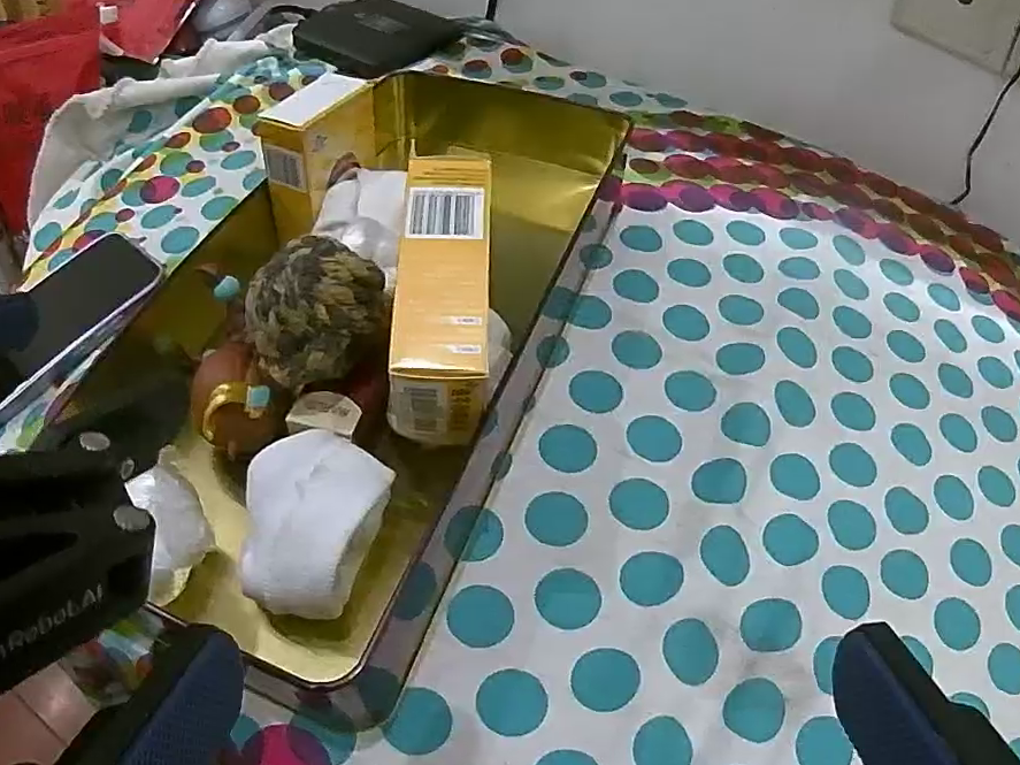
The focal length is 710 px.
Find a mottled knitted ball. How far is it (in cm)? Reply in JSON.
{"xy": [320, 306], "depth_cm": 23.7}
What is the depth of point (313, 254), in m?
0.237
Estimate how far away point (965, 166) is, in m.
0.434
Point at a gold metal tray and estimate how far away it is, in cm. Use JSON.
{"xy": [555, 155], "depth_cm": 41.0}
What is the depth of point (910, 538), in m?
0.284
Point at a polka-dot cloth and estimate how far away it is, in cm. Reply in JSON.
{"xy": [818, 405], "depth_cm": 32.7}
